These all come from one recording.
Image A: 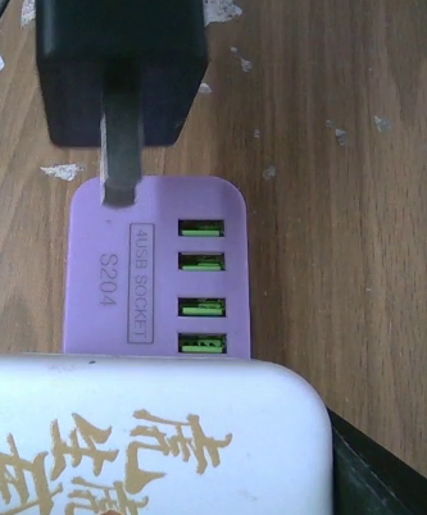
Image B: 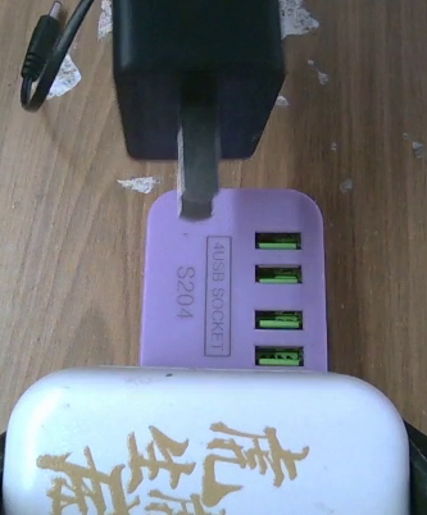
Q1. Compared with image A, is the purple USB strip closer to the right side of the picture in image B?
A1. yes

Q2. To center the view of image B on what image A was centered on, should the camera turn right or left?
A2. right

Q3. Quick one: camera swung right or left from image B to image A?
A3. right

